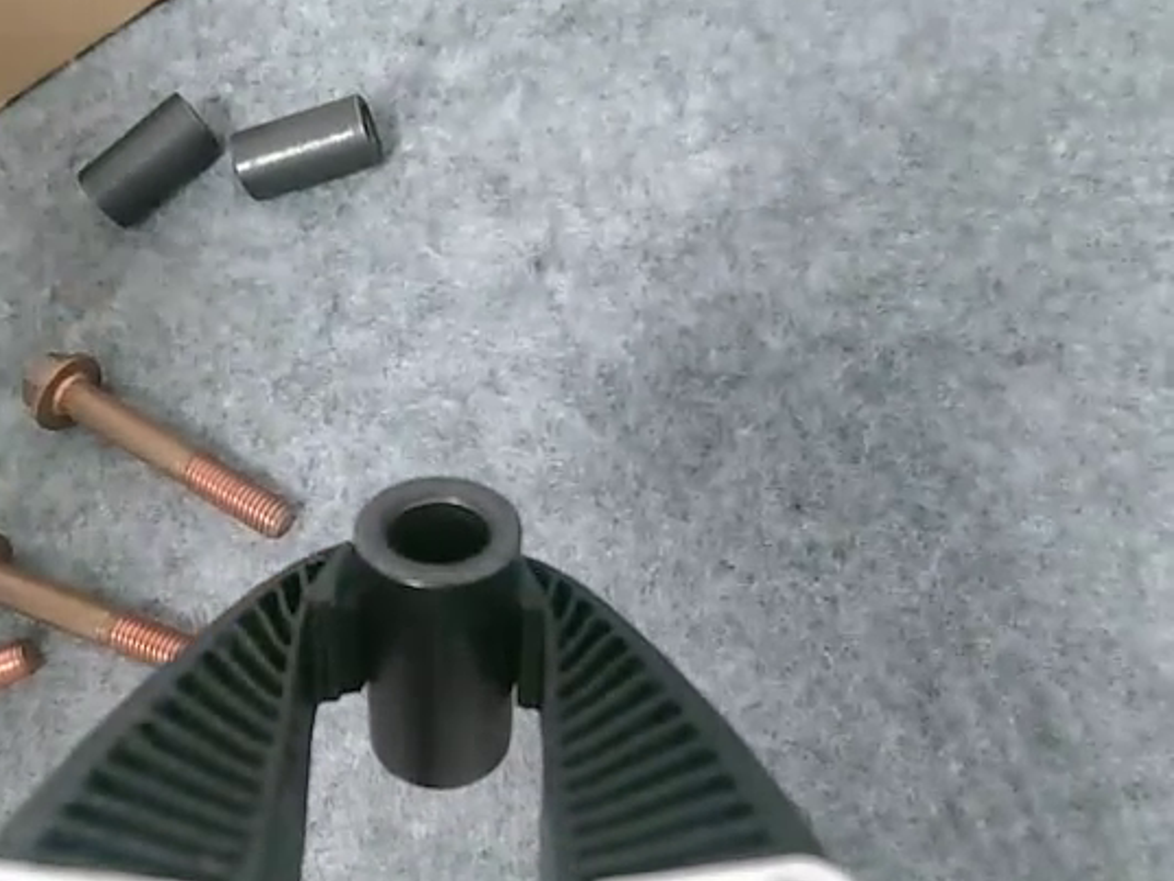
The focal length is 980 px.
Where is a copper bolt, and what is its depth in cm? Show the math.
Position in the image: (64, 394)
Opposite edges: (26, 372), (279, 496)
Span in the image = sqrt((279 - 26)**2 + (496 - 372)**2) = 282 px
True span ~ 7.0 cm
Distance from the camera = focal length * true span / span in the image = 980 * 7.0 / 282 = 24.3 cm
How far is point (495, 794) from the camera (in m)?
0.213
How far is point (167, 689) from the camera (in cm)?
9.8
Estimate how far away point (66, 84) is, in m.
0.283
